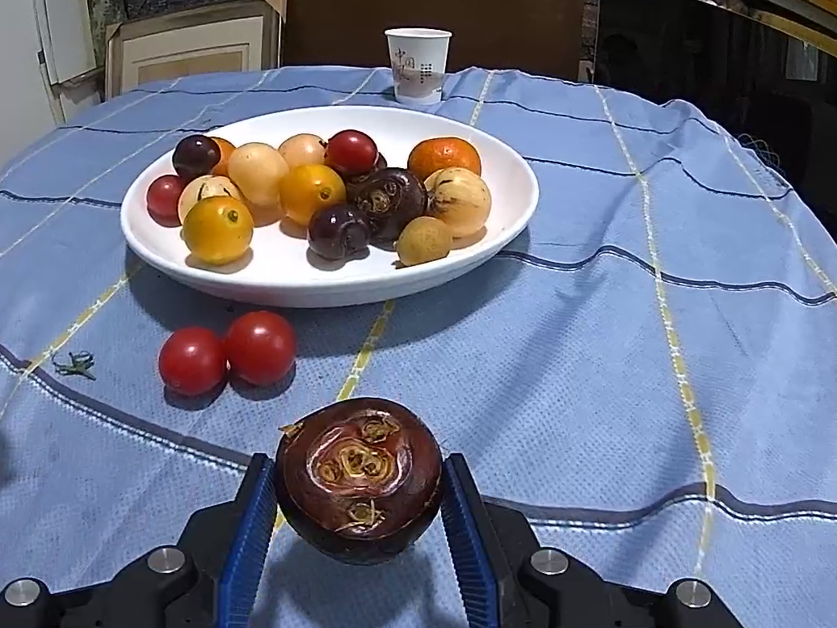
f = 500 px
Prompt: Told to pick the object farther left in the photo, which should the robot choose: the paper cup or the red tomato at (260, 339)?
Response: the red tomato

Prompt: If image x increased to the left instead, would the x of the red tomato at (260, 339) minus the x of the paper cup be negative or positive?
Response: positive

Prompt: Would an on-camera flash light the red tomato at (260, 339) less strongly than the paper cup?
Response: no

